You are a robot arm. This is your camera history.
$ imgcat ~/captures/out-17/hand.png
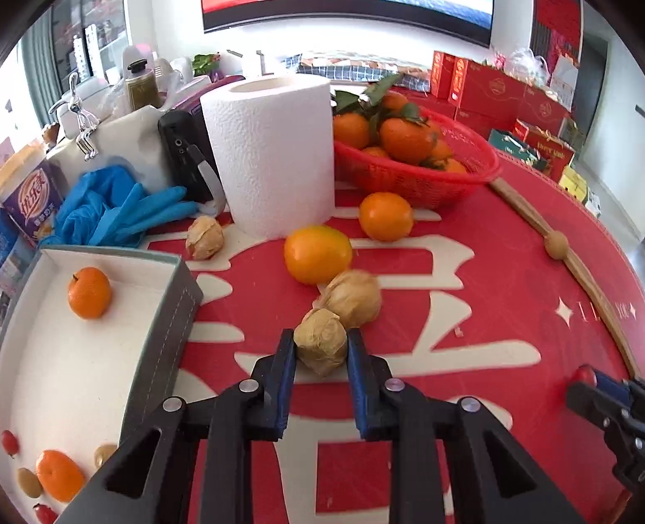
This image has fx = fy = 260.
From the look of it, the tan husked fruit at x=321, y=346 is 10.1 centimeters from the camera.
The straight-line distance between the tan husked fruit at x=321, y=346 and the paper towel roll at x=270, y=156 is 9.9 centimeters.
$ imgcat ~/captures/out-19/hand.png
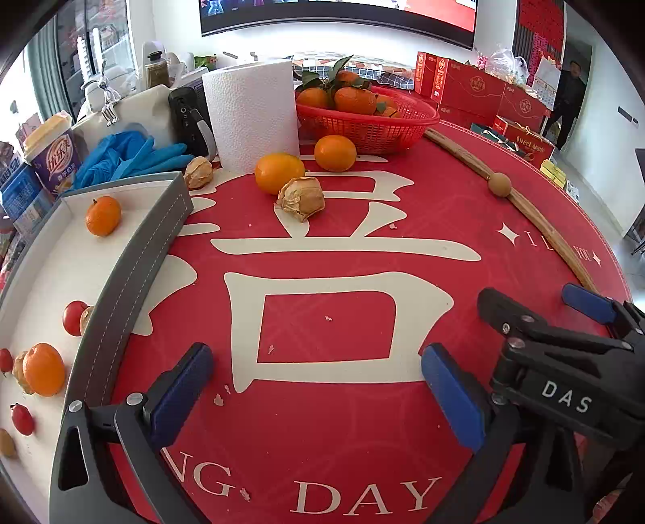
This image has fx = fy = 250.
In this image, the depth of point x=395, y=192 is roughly 18.7 centimeters.
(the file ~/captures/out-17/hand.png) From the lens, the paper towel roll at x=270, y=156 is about 12.7 centimeters away.
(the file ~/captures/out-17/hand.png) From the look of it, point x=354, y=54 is 112.9 centimeters from the camera.
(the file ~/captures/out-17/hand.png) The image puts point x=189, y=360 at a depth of 11.7 centimeters.
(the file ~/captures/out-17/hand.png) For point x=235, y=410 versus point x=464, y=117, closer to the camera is point x=235, y=410.
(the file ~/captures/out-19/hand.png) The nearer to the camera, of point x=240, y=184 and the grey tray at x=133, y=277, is the grey tray at x=133, y=277.
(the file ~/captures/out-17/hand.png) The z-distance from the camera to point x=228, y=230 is 17.9 centimeters.
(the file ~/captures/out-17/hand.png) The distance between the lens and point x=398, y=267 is 15.6 centimeters.
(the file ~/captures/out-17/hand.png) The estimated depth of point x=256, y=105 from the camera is 10.2 centimeters.
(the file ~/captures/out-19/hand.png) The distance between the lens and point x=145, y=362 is 10.5 centimeters.
